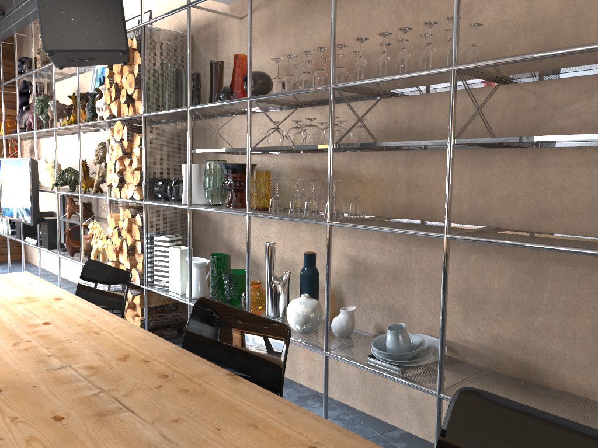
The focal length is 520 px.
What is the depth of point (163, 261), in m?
3.401
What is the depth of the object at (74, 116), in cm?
462.3
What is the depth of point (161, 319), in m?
3.595
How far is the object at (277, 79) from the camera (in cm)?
253.7
